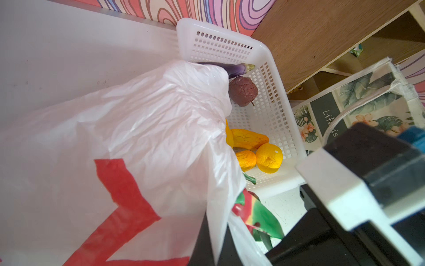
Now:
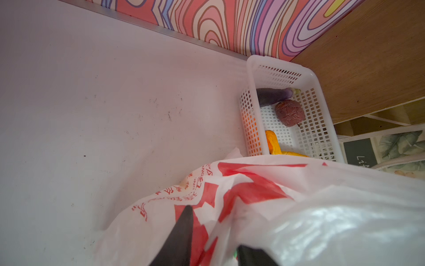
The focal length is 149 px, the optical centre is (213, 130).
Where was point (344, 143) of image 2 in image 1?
[311, 102]
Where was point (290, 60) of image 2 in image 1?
[250, 35]
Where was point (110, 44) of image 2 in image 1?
[42, 27]
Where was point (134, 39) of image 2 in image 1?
[72, 21]
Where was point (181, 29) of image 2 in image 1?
[129, 10]
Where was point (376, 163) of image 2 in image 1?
[339, 113]
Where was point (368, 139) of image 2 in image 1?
[330, 92]
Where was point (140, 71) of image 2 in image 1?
[83, 54]
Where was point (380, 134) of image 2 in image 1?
[339, 86]
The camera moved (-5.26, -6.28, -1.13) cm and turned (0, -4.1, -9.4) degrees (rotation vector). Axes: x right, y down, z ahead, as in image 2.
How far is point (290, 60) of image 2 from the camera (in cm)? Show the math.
In image 1: (250, 35)
Lens distortion: small, but non-square pixels can throw off triangulation
Depth ≈ 57.0 cm
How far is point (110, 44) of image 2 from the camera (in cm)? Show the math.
In image 1: (42, 27)
Lens distortion: small, but non-square pixels can throw off triangulation
Depth ≈ 32.2 cm
